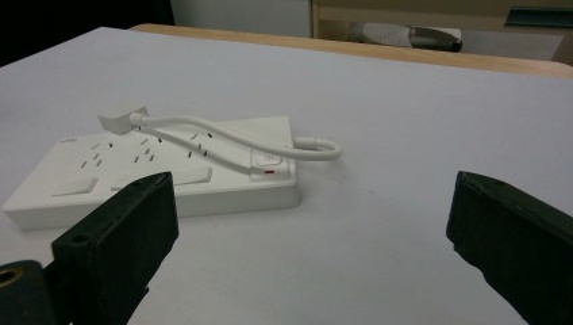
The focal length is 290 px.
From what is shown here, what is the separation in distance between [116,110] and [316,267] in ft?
0.744

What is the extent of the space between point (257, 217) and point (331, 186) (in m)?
0.063

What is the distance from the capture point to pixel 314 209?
0.214 meters

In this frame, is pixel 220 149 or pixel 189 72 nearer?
pixel 220 149

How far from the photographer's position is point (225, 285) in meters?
0.177

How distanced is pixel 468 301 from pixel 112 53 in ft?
1.870

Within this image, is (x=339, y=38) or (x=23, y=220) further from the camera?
(x=339, y=38)

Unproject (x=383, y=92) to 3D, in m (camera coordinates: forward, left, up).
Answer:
(0.326, -0.109, 0.078)

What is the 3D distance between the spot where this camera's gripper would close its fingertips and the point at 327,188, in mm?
119

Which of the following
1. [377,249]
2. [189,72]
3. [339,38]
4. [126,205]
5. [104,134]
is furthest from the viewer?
[339,38]

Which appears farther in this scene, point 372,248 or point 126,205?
point 372,248

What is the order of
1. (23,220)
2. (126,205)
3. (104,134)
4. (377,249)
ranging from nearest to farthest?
(126,205)
(377,249)
(23,220)
(104,134)

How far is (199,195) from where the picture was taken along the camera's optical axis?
0.204 meters

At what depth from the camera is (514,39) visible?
170.3 cm

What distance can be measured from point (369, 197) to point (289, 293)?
92 millimetres

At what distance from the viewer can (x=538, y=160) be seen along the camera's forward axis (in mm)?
232

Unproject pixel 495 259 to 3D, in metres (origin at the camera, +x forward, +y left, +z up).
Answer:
(0.075, -0.054, -0.025)

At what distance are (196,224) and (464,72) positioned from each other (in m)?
0.342

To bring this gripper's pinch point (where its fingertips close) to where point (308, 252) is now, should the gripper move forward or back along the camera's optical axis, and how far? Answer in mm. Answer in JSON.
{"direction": "forward", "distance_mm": 76}

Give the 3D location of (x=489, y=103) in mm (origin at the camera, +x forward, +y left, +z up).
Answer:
(296, -208, 61)

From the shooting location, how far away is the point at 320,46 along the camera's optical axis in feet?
1.586

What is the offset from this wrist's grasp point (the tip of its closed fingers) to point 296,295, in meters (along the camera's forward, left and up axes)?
(0.057, 0.002, -0.068)

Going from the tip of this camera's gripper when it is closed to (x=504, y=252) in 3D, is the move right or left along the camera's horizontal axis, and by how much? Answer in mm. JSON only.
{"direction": "right", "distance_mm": 45}

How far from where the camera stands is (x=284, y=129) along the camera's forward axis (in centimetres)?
24.8

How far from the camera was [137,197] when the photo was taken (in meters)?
0.075

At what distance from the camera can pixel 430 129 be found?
273 millimetres

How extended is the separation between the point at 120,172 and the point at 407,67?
1.109ft
